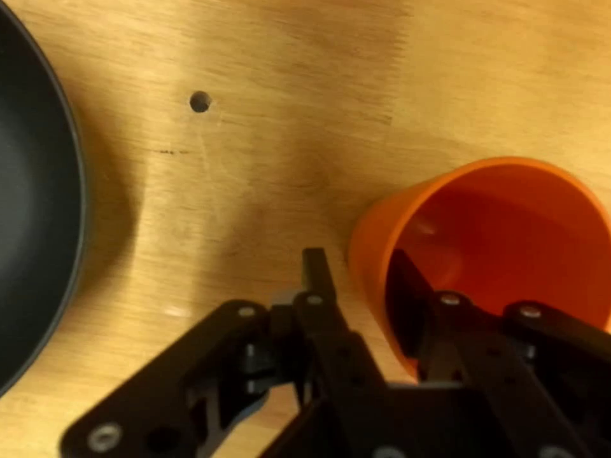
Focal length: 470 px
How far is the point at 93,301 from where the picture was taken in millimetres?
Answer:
213
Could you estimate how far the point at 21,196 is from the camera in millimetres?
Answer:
201
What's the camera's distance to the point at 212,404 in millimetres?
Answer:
99
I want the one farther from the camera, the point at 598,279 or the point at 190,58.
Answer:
point at 190,58
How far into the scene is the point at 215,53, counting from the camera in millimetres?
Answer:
215
